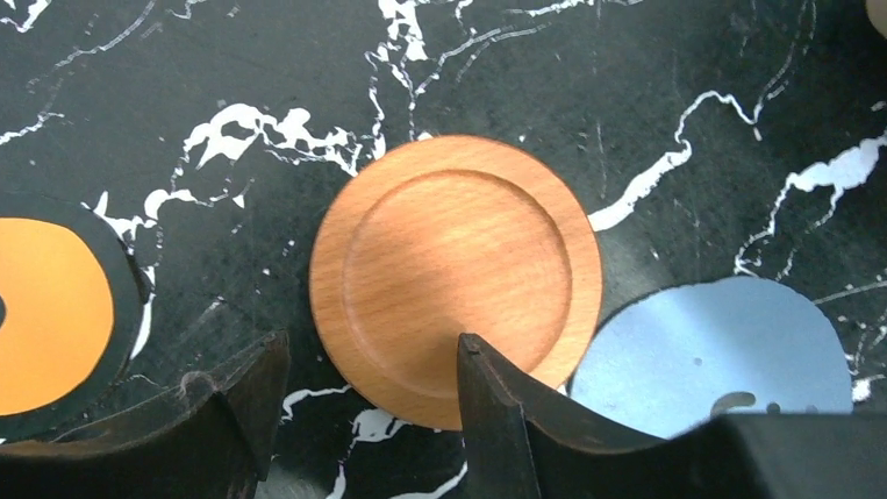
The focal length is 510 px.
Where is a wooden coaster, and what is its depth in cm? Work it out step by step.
Position in the image: (457, 250)
Opposite edges: (320, 335), (587, 220)
Apparent size = √((587 - 320)² + (335 - 220)²) = 291 px
Real size ≈ 8.8 cm
Depth = focal length × real size / apparent size = 510 × 8.8 / 291 = 15.4 cm
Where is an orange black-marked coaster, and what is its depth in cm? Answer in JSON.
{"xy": [22, 299], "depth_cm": 16.6}
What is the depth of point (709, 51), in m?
0.16
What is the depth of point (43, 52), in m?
0.17
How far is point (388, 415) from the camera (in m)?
0.16
